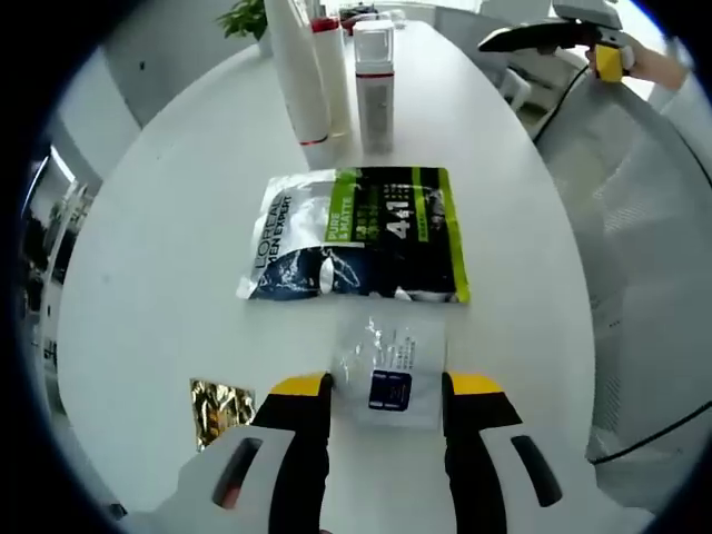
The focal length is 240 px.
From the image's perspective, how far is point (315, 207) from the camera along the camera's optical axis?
0.564ft

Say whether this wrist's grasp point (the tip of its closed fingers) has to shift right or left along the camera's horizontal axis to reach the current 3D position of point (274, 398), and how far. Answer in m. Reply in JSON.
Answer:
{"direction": "left", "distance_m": 0.040}

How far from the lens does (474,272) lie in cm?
15.4

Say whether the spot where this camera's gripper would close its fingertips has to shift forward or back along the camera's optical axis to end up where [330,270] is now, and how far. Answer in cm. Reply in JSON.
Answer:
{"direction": "forward", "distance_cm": 2.7}

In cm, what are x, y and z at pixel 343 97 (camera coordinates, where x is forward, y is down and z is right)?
(16.6, -15.9, -3.3)

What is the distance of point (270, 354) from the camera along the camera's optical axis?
13.5 centimetres

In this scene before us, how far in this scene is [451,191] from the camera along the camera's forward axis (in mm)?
179

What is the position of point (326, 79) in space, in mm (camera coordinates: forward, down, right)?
(137, -155, -42)

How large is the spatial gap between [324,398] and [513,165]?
256 mm

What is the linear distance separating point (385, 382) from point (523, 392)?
0.312ft

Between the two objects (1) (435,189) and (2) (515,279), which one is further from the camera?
(1) (435,189)

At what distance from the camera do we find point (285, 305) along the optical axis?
147 millimetres

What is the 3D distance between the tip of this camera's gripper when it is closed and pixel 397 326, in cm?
2.6

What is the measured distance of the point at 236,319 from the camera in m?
0.144

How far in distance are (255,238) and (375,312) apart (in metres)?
0.111

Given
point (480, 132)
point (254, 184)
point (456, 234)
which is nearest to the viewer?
point (456, 234)

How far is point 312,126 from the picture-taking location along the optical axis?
14.8cm

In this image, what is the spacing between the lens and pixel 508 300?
0.145 m

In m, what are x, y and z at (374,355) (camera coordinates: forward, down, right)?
(0.125, 0.045, -0.003)

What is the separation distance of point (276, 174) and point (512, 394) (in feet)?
0.867

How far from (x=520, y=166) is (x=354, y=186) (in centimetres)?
17.4

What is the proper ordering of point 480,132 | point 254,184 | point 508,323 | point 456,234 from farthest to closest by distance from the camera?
1. point 480,132
2. point 254,184
3. point 456,234
4. point 508,323

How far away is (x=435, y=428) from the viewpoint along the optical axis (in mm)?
117

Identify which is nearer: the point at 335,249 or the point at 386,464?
the point at 386,464

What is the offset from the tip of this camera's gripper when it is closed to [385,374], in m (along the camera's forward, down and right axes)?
(-0.005, 0.003, 0.006)

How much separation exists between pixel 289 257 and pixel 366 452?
0.451 ft
